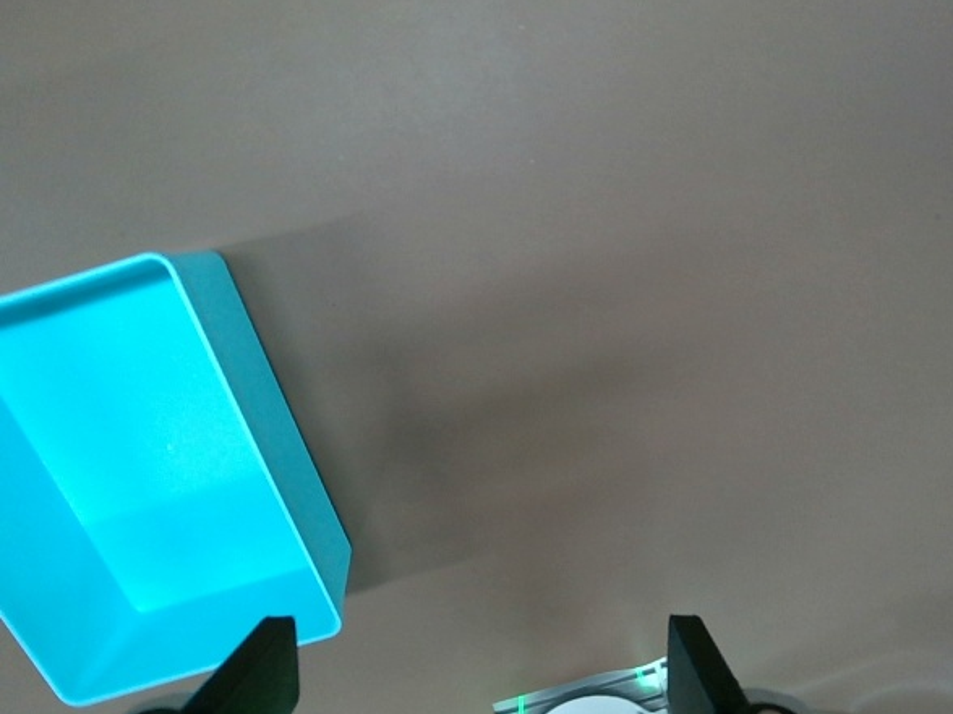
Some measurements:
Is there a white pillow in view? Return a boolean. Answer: False
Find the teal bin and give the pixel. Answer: (274,431)
